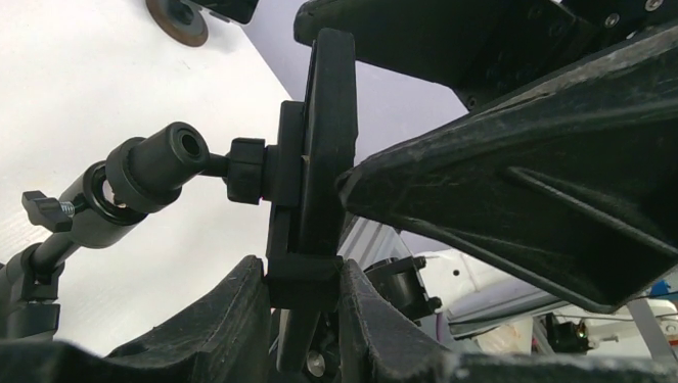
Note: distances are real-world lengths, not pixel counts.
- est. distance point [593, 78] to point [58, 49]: 49.0 cm.
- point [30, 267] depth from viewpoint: 16.4 cm.
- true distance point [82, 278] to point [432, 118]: 56.3 cm.
